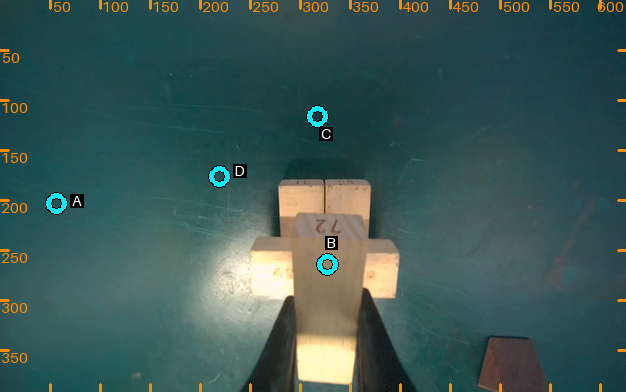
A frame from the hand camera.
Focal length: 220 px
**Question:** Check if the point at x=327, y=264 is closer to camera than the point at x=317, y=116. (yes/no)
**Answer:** Yes

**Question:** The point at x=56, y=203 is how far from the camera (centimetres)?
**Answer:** The point at x=56, y=203 lies at roughly 13.4 cm from the camera.

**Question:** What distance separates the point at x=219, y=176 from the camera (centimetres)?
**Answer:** Measured from the camera, the point at x=219, y=176 is 13.0 cm away.

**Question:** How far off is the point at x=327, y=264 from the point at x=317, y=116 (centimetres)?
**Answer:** The straight-line distance between the point at x=317, y=116 and the point at x=327, y=264 is 7.8 cm.

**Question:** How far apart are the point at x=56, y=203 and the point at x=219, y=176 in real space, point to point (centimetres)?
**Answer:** The direct distance between the point at x=56, y=203 and the point at x=219, y=176 works out to 10.3 cm.

